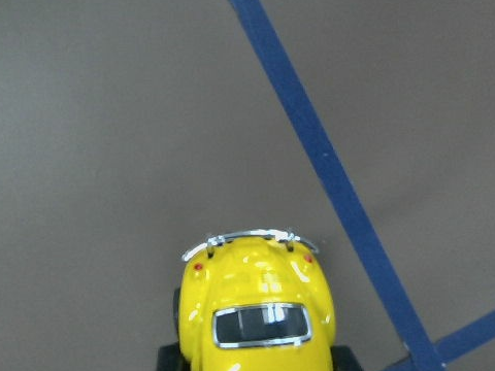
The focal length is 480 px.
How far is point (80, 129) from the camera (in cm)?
17.6
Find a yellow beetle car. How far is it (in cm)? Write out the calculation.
Location: (255, 313)
Opposite edges: (180, 340), (334, 337)
Size in pixels = √((334 − 180)² + (340 − 337)²) = 154 px
Physical size ≈ 4.5 cm
Distance = focal length × physical size ÷ size in pixels = 480 × 4.5 ÷ 154 = 14.0 cm
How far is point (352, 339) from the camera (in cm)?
18.5
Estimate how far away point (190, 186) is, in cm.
17.9
